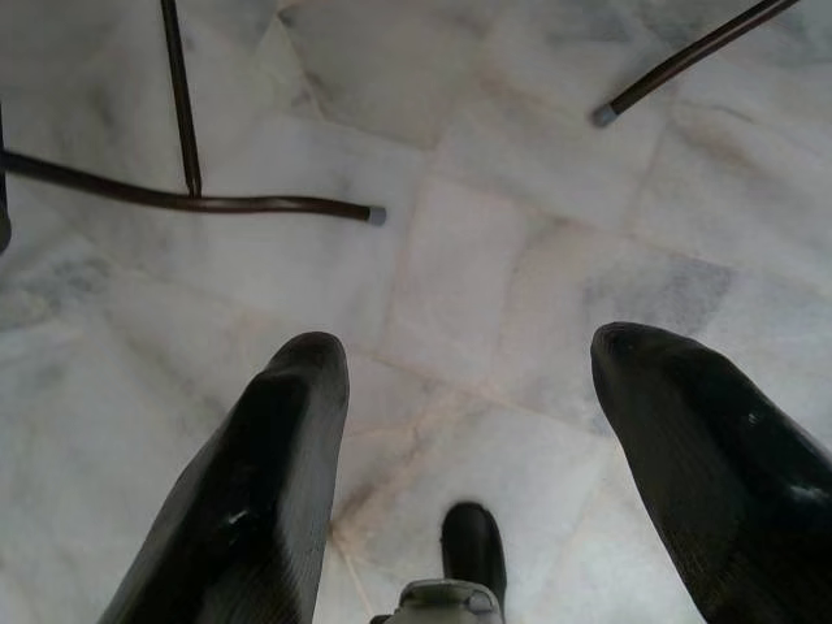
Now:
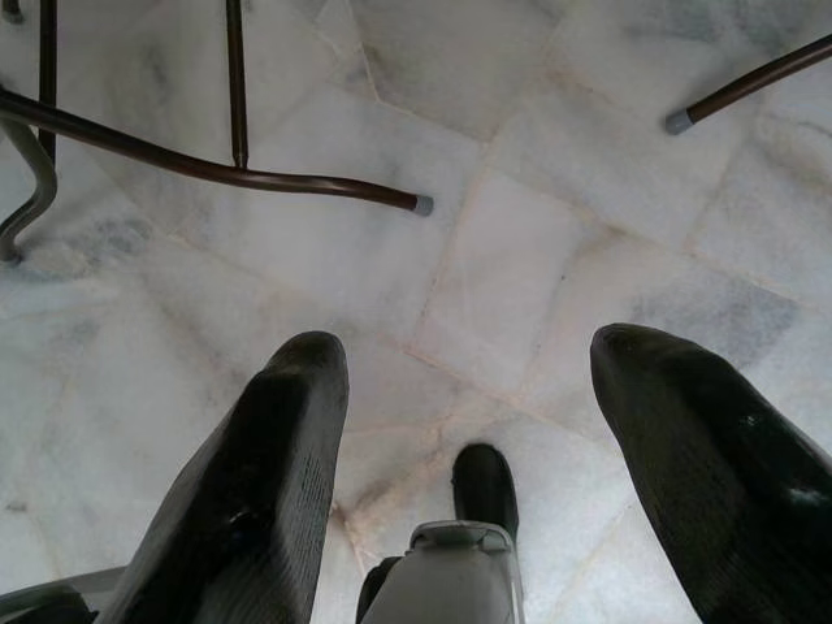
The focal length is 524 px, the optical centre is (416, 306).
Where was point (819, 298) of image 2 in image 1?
[750, 263]
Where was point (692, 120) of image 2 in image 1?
[616, 112]
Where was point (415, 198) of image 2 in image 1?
[368, 209]
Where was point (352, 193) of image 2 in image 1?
[307, 209]
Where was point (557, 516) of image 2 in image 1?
[536, 498]
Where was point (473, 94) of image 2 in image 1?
[413, 107]
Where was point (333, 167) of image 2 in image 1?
[286, 188]
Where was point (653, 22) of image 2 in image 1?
[570, 28]
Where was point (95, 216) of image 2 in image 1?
[52, 260]
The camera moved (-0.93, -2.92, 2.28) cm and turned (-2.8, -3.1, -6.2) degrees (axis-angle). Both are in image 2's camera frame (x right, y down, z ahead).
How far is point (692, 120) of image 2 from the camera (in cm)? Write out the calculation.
Same point in image 1: (616, 112)
Lens distortion: small
Without the rotation = (616, 112) rotated by (2.8, 3.1, 6.2) degrees = (676, 103)
Parallax in y = 103 - 120 = -17 px
Pixels from centre = 103 - 306 = -203 px
Depth = (focal length · move down - pixels from centre · move ahead) / parallax = (524 · (-2.92) - (-203) · 2.28) / (-17) = (-1530.08 - (-462.84)) / (-17) = -1067.24 / (-17) = 62.8 cm
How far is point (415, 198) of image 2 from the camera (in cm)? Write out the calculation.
Same point in image 1: (368, 209)
Lens distortion: small
Without the rotation = (368, 209) rotated by (2.8, 3.1, 6.2) degrees = (408, 179)
Parallax in y = 179 - 198 = -19 px
Pixels from centre = 179 - 306 = -127 px
Depth = (focal length · move down - pixels from centre · move ahead) / parallax = (524 · (-2.92) - (-127) · 2.28) / (-19) = (-1530.08 - (-289.56)) / (-19) = -1240.52 / (-19) = 65.3 cm
